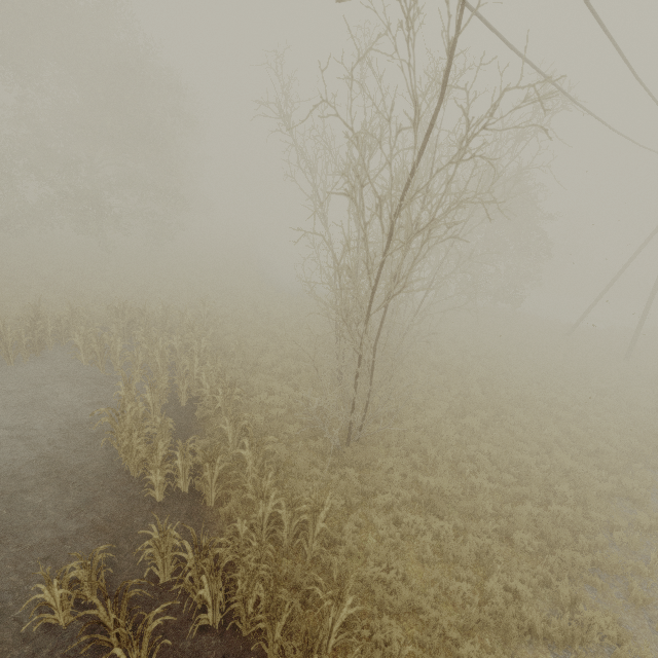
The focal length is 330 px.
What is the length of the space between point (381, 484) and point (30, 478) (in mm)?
8755

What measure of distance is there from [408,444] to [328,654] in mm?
5792

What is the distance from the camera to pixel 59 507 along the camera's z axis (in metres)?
7.46

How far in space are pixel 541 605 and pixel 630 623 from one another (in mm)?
1680

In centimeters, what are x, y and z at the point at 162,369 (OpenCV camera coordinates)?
(-605, 148, 1199)

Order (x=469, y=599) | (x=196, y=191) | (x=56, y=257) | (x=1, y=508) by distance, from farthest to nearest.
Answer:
(x=196, y=191) → (x=56, y=257) → (x=1, y=508) → (x=469, y=599)

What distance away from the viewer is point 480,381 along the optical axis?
603 inches

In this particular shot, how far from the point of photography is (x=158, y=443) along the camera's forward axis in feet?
26.5

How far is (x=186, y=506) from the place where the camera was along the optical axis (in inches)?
310

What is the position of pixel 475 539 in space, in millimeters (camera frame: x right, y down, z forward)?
(3350, 4808, 7523)

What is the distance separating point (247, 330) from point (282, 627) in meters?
13.3

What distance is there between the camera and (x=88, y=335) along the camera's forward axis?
1259 centimetres

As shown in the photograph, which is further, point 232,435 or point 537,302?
point 537,302

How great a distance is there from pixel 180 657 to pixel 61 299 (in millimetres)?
18062

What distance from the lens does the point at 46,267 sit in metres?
21.5

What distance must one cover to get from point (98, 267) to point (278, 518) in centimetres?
2546

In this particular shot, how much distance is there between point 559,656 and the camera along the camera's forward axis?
19.5ft

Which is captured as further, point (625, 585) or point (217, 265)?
point (217, 265)

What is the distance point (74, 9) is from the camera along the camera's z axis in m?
21.0

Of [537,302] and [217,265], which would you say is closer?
[217,265]

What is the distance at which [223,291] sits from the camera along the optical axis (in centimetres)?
2317

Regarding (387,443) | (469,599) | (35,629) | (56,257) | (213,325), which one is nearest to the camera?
(35,629)

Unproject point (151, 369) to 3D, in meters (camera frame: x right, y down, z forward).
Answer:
(-6.68, 1.53, 12.38)
